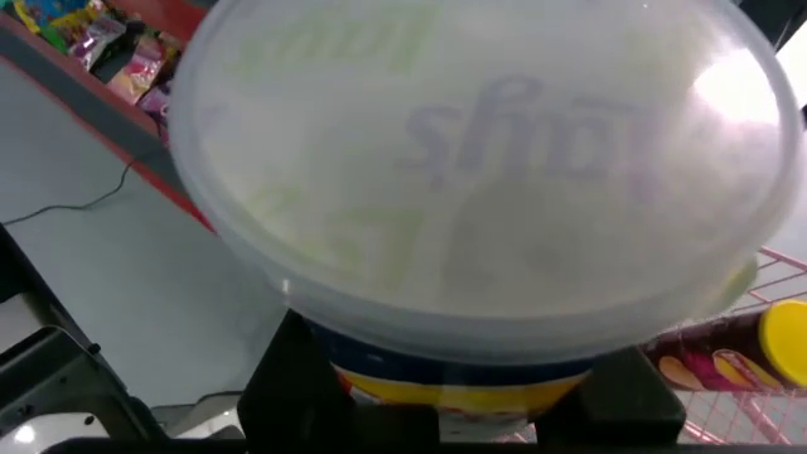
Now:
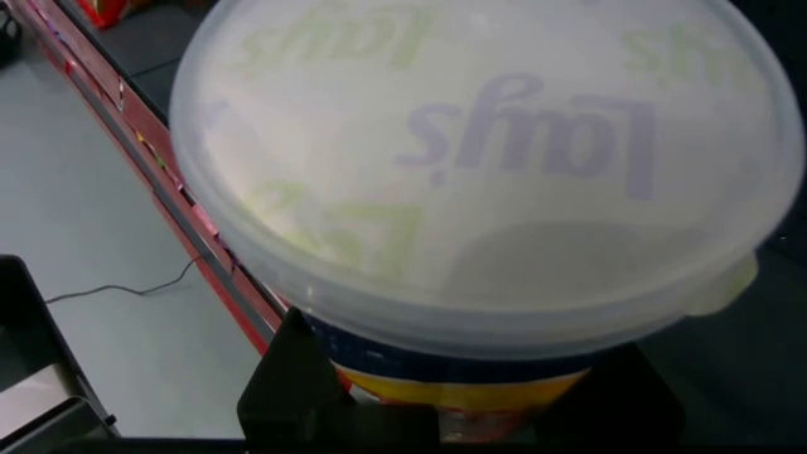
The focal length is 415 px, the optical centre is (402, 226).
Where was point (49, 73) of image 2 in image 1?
out of view
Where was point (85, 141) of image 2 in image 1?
out of view
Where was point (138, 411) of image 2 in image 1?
[109, 304]
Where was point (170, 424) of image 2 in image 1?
[143, 308]
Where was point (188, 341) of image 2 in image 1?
[142, 238]
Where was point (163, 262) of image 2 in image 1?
[99, 176]
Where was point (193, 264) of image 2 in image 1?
[129, 169]
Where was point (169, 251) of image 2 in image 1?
[102, 165]
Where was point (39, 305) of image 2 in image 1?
out of view
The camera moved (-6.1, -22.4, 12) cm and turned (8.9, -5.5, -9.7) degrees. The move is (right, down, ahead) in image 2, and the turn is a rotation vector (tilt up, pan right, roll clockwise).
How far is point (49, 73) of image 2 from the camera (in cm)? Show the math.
Same point in image 1: out of view, so can't triangulate
Estimated depth ≈ 196.8 cm
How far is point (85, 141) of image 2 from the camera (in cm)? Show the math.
Same point in image 1: out of view, so can't triangulate
Estimated depth ≈ 170.1 cm
